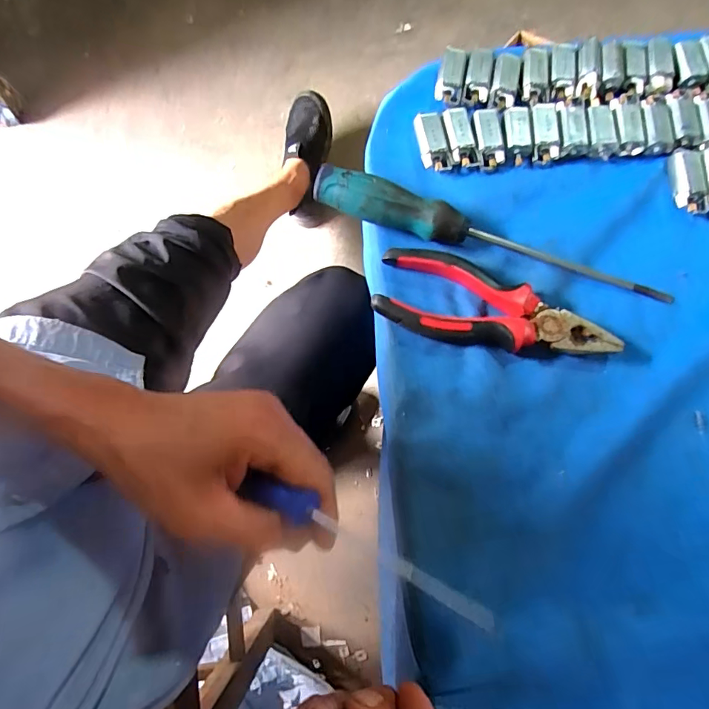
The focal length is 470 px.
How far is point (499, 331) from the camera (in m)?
0.301
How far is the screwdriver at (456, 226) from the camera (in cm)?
31.7
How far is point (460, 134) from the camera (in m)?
0.338
